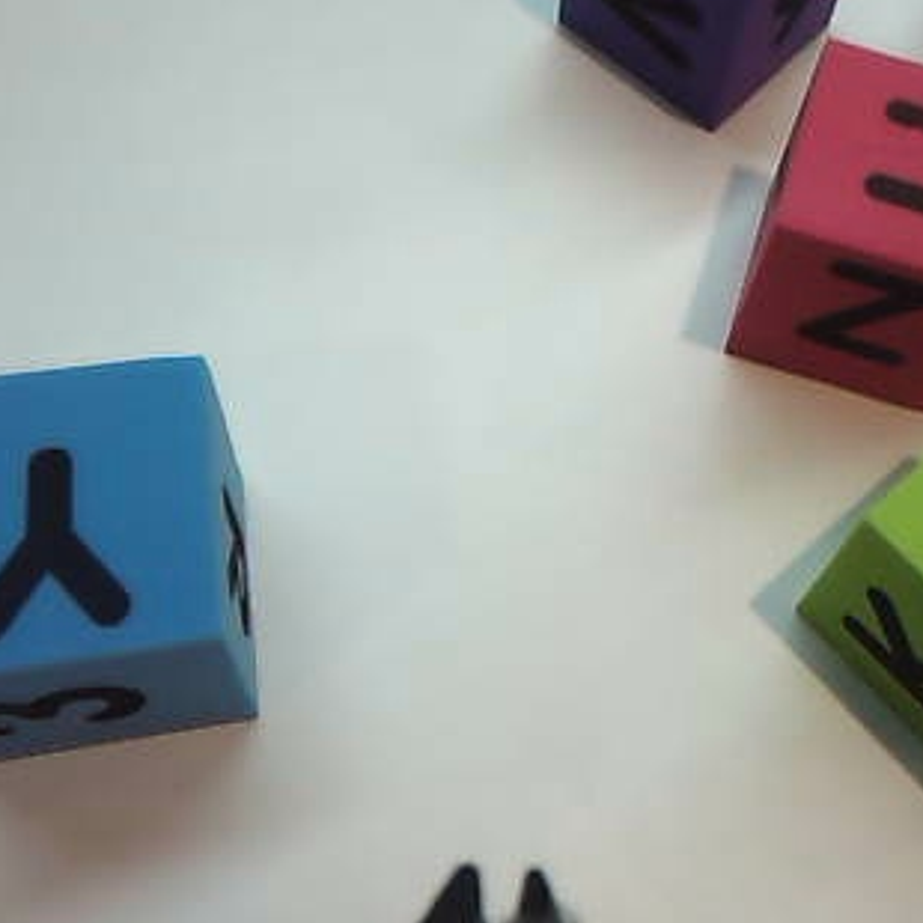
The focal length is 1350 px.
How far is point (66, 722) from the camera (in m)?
0.23
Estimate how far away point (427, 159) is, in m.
0.32
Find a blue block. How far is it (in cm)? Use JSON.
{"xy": [61, 579], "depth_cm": 20.8}
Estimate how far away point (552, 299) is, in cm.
30.1
